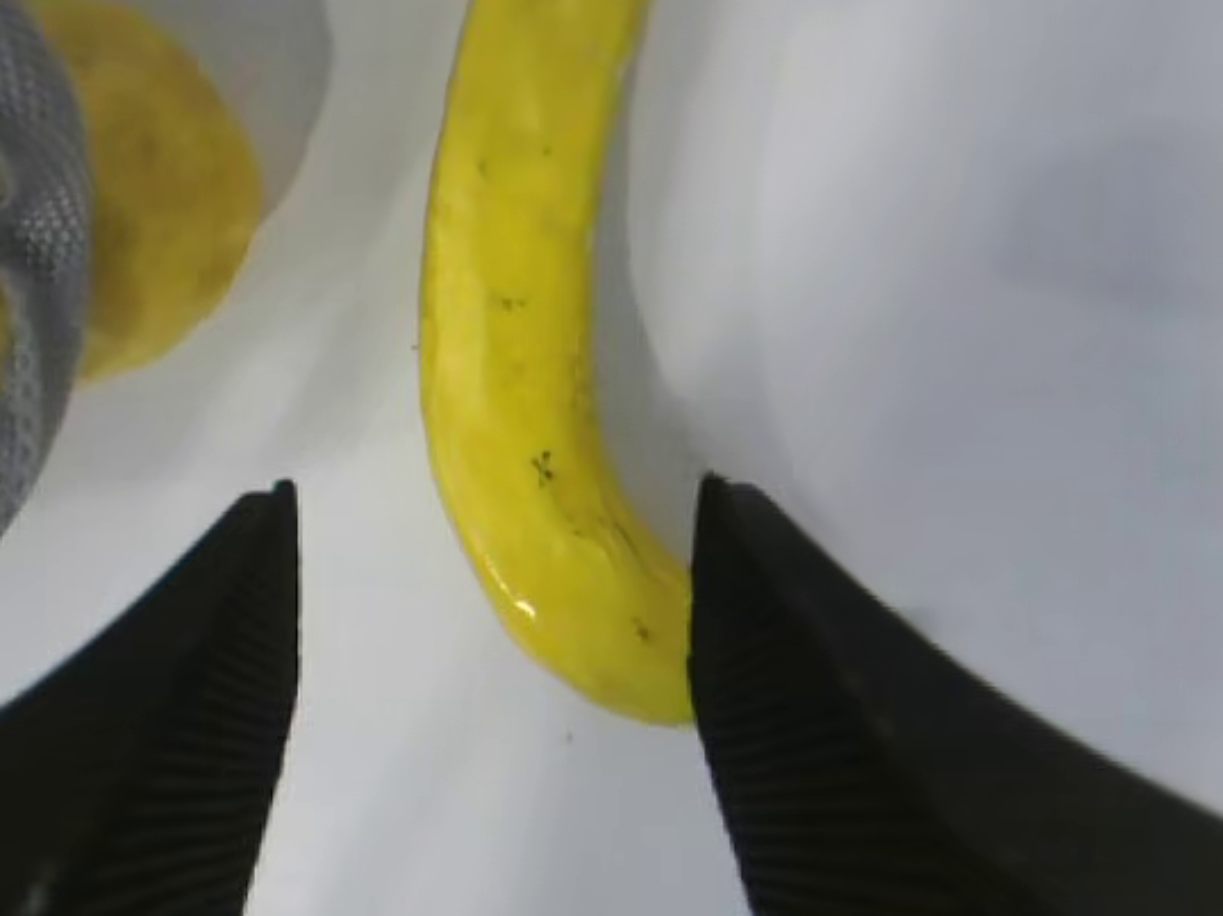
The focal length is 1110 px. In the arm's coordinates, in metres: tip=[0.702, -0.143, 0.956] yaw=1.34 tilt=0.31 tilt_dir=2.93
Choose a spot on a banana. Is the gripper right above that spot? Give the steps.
Banana: at (542, 305)
Going straight down, the gripper lands at: (482, 396)
Gap right in the image ≈ 0.012 m
Gap up in the image ≈ 0.018 m
Image right, in the arm's axes = (cos(yaw), sin(yaw)) = (cos(1.34), sin(1.34)) = (0.229, 0.973)
Image up, in the arm's axes = (-sin(yaw), cos(yaw)) = (-0.973, 0.229)
Move = gap right × image right + gap up × image up = 0.012 × (0.229, 0.973) + 0.018 × (-0.973, 0.229) = (-0.015, 0.016) m
Goal = tip + move = (0.702, -0.143) + (-0.015, 0.016) = (0.687, -0.127) m
Length of the move = √((-0.015)² + 0.016²) = 0.022 m
Lined up (within 0.02 m)? 0.022 ≥ 0.02, so no
